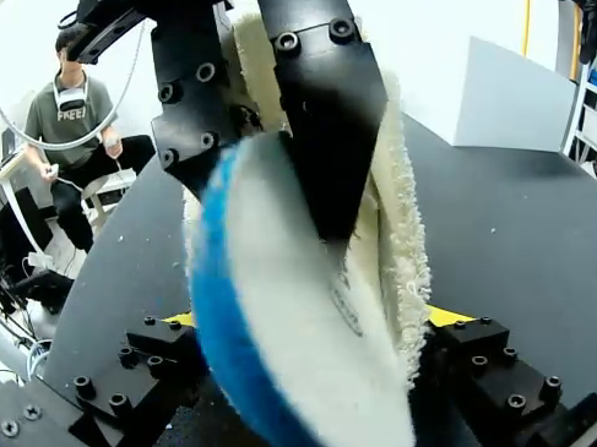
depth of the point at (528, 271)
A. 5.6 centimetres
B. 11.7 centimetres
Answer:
B
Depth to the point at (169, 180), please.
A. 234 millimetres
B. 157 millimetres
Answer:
A
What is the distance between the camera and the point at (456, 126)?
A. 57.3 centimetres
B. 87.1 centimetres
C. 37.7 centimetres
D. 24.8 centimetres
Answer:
D
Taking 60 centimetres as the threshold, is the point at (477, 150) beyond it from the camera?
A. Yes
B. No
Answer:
B
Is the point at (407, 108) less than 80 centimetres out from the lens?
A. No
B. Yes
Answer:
B
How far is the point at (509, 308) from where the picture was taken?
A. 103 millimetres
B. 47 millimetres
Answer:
A
